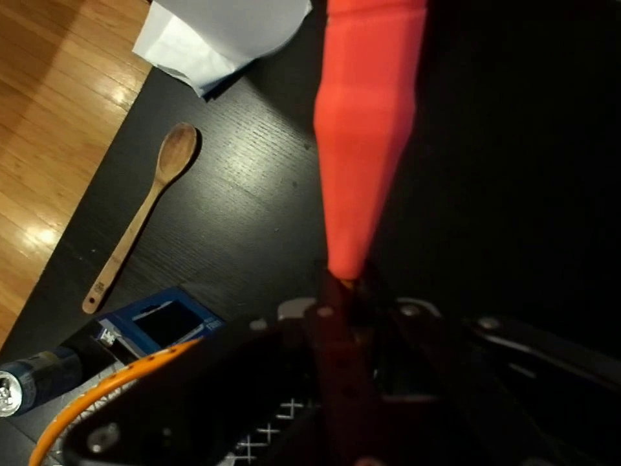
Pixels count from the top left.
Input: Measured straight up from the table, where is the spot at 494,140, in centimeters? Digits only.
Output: 0.0
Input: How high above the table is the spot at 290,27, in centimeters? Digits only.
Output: 1.6
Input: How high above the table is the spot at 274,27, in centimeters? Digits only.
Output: 3.2
